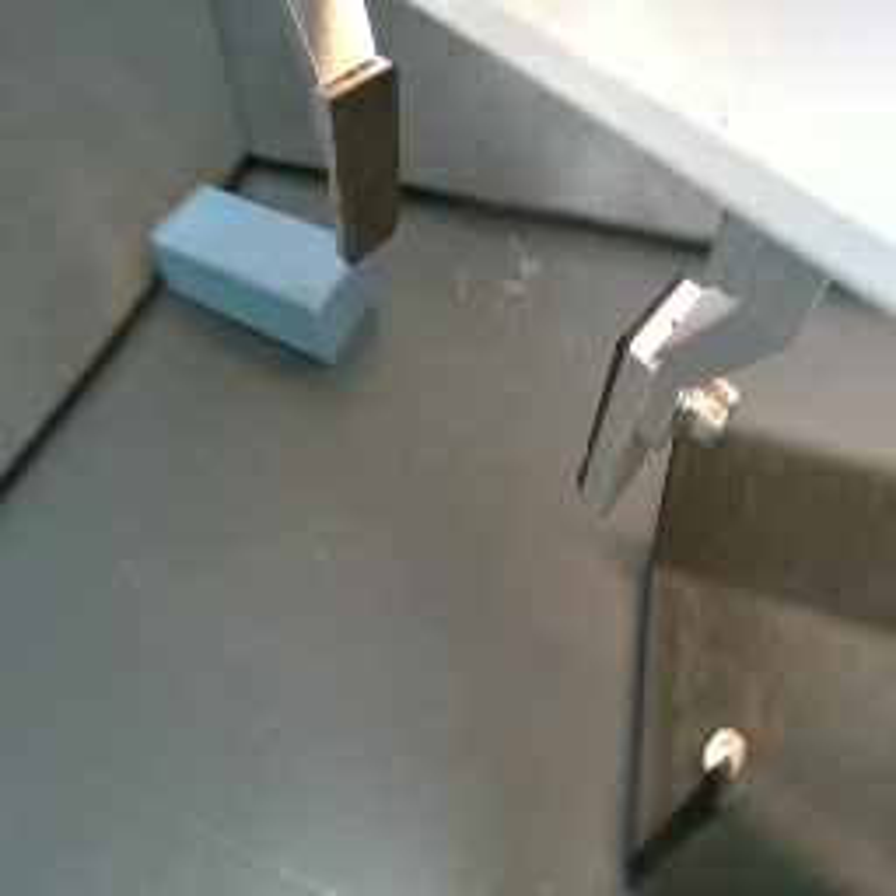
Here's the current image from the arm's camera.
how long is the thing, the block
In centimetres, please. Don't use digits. Eleven centimetres
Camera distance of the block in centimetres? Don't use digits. Twenty-four centimetres
